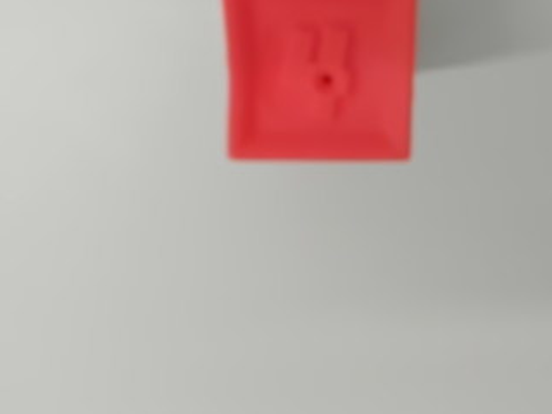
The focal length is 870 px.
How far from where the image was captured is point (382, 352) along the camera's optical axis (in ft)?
1.28

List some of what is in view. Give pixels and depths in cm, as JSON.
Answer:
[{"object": "white table", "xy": [7, 194], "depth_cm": 37.4}, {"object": "red cube", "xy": [319, 62], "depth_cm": 24.7}]

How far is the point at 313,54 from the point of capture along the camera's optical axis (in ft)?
0.81

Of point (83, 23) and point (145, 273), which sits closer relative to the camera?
point (83, 23)

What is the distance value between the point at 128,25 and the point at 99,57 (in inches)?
0.72

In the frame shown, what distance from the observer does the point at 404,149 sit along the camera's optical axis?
250mm

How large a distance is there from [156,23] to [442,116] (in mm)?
122

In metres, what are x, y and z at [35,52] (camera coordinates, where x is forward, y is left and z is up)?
(0.355, 0.097, 0.062)

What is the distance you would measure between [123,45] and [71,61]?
0.073 ft

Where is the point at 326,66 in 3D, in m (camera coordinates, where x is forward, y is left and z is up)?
(0.247, -0.015, 0.040)

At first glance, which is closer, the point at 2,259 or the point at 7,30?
the point at 7,30

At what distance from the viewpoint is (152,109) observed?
36.0cm

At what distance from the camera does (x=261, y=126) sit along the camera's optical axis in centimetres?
25.1

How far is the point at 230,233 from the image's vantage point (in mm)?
375

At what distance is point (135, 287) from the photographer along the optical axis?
38.5 centimetres

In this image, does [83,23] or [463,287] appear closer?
[83,23]

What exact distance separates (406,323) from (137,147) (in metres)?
0.14

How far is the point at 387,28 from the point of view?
0.24 metres
